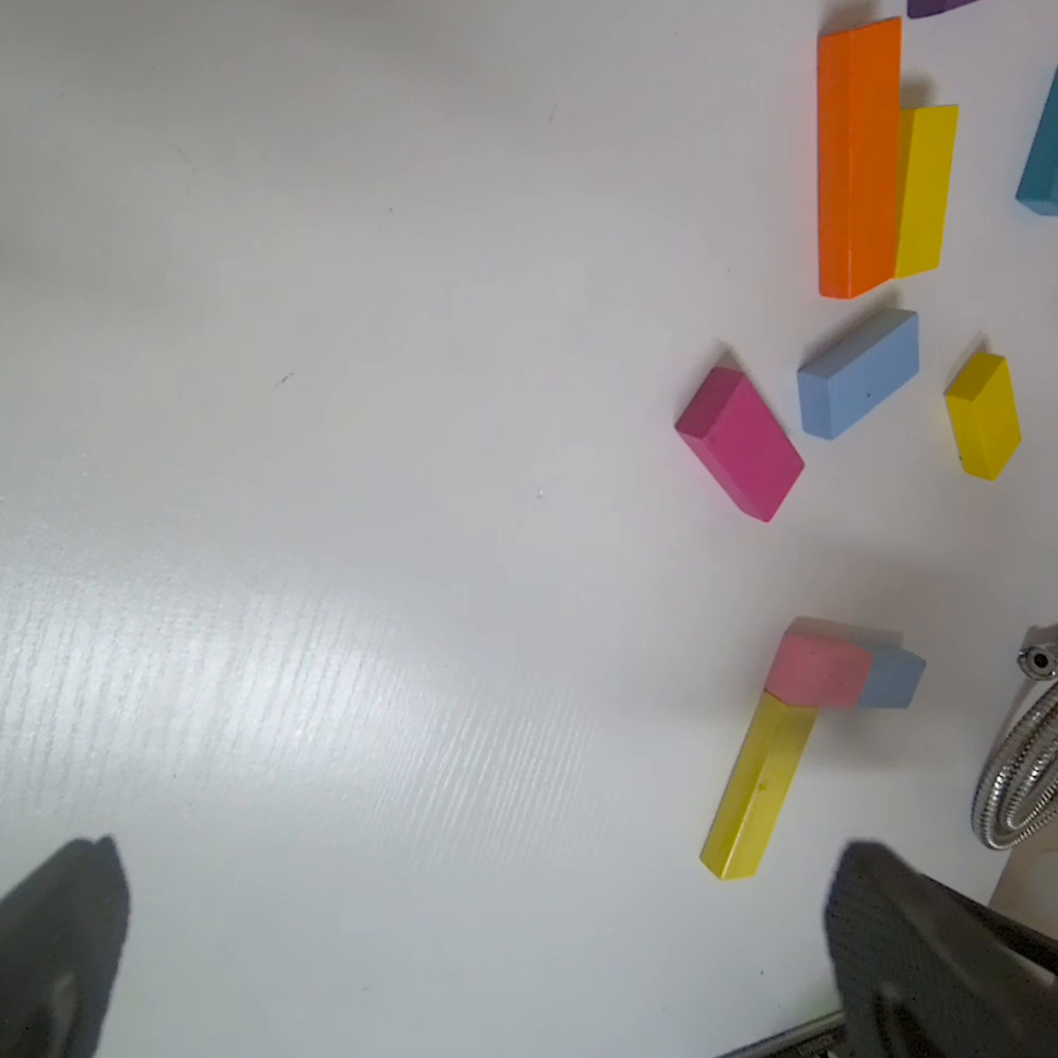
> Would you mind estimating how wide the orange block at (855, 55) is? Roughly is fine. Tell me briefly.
The width of the orange block at (855, 55) is 3 centimetres.
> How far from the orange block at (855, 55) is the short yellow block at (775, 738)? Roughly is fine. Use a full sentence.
The segment joining the short yellow block at (775, 738) and the orange block at (855, 55) has a length of 27 centimetres.
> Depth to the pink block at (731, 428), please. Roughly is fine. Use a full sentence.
The distance between the lens and the pink block at (731, 428) is 27 centimetres.
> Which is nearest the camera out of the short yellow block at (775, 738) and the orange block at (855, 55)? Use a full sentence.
Checking the short yellow block at (775, 738) against the orange block at (855, 55), the one with less depth is the orange block.
